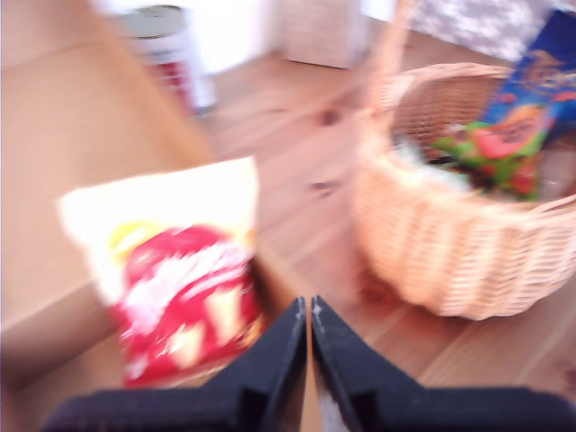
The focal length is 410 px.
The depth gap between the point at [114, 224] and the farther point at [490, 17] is 34.9 cm.
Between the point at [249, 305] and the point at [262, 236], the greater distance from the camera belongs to the point at [262, 236].
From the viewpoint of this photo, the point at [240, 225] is 30.0 cm away.
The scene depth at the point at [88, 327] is 30.9 cm.
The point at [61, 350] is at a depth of 30.5 cm.
